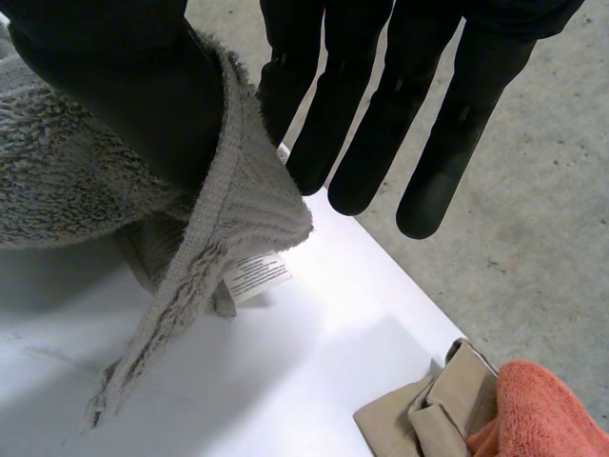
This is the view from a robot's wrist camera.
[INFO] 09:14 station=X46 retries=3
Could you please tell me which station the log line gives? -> X46
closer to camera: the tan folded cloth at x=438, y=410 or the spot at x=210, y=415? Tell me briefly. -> The spot at x=210, y=415 is nearer the lens.
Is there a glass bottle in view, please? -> No, there isn't.
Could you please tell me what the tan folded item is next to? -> It is next to the orange fuzzy cloth.
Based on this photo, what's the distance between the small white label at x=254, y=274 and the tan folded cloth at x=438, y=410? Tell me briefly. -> Looks like 16.3 cm.
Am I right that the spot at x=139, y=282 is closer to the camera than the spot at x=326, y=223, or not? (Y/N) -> Y
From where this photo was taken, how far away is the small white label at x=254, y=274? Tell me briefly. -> It's about 29.5 cm away.
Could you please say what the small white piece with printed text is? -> A fabric care label.
